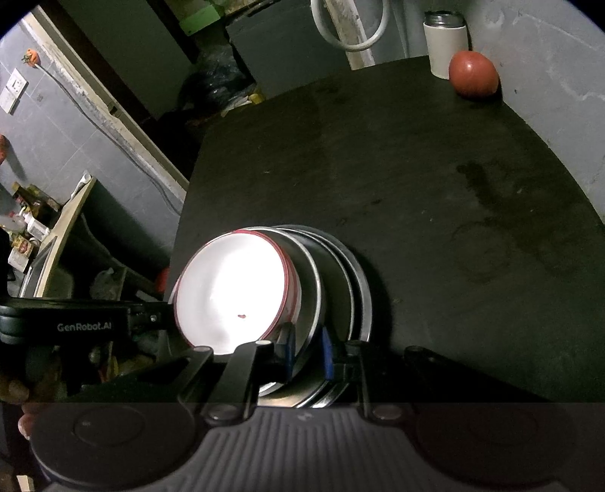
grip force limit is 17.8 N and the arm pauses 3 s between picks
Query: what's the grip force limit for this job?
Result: the grip force limit is 17.8 N.
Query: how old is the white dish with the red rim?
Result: can't tell from the photo
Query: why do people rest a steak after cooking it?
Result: resting lets the juices settle back into the meat so less runs out when you cut it.
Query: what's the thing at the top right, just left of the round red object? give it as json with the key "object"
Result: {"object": "pale container with a dark lid"}
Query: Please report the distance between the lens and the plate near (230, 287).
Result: The depth is 7.3 inches.
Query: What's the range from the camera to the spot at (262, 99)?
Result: Approximately 57.0 inches.
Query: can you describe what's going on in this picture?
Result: a gripper is reaching toward a stack of dishes on a dark tabletop, with a white red-rimmed bowl on top of some metal ones. a pale container with a dark lid and a round red object sit at the far end. off to the left there's a cluttered shelf or counter against a grey wall.
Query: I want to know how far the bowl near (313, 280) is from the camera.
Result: Maybe 6.5 inches.
